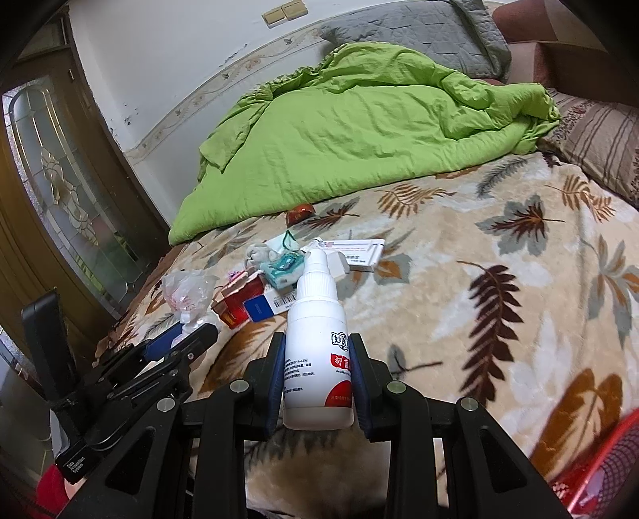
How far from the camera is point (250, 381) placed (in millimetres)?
79

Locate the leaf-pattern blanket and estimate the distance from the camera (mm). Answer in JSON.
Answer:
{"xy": [500, 279], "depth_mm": 213}

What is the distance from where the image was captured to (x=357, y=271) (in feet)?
1.09

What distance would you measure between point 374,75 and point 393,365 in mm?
762

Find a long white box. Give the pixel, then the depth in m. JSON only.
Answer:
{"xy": [355, 249], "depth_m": 0.348}

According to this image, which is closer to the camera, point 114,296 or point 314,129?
point 314,129

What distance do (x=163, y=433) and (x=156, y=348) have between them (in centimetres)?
16.6

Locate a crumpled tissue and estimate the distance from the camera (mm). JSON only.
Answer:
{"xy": [257, 251], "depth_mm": 346}

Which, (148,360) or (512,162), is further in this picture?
(512,162)

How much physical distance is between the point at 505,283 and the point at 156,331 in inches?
22.99

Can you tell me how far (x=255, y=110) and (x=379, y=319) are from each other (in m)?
0.74

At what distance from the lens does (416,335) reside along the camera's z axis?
21.1 centimetres

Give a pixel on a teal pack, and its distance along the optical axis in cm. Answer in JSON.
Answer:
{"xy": [285, 269], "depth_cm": 30.3}

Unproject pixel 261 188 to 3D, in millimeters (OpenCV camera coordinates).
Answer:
(-157, -195, 636)

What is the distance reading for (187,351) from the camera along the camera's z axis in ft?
0.51

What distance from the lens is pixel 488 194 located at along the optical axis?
13.79 inches

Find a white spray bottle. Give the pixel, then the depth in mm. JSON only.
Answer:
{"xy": [318, 340], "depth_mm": 100}

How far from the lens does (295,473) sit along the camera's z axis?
0.15m

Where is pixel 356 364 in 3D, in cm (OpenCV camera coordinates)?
(1.5, 4.2, 9.3)

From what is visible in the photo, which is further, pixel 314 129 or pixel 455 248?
pixel 314 129

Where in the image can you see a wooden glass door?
(59,179)

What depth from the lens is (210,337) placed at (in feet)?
0.60

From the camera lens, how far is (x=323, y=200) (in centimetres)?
59.0
